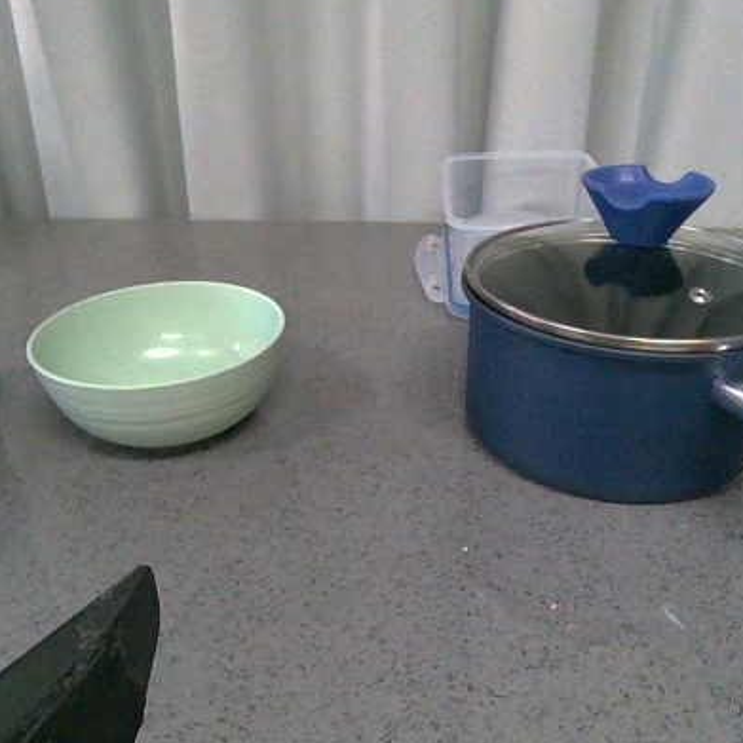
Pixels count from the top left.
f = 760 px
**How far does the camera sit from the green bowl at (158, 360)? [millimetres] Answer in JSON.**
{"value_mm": 467}

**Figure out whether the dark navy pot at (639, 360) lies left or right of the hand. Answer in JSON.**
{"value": "right"}

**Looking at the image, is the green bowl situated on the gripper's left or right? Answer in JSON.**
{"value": "left"}

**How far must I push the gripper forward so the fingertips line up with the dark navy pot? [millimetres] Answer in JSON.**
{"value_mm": 211}

